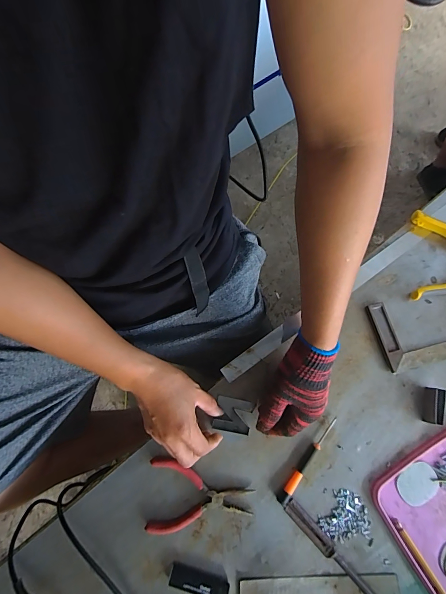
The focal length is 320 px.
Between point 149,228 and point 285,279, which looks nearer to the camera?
point 149,228

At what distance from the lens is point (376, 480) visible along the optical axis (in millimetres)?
467

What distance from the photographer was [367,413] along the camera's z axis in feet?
1.600

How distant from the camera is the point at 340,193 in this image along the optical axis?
0.995ft

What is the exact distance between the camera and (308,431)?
0.481 metres

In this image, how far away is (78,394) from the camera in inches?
20.22

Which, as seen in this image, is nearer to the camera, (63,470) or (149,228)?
(149,228)

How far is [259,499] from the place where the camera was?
454 millimetres

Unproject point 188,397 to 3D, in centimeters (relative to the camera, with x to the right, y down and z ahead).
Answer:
(-4.4, 13.0, 41.1)

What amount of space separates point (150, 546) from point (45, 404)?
9.88 inches

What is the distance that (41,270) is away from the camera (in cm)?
36.1

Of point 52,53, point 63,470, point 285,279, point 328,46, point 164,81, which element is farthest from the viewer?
point 285,279

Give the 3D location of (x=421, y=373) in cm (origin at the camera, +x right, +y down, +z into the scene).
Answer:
(31.2, 12.1, 50.1)

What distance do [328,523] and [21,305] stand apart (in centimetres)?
48.8

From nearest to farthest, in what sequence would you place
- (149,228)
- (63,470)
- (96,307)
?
(149,228) < (96,307) < (63,470)

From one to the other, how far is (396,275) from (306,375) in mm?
283

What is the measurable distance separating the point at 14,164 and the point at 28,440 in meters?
0.433

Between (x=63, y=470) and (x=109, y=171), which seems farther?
(x=63, y=470)

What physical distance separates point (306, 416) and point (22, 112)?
1.371 ft

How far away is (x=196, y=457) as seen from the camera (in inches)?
16.90

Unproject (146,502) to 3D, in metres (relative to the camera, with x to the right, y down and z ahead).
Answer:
(-0.108, 0.291, 0.448)

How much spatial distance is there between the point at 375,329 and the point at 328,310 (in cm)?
20.7

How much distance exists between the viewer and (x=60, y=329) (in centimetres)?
35.3
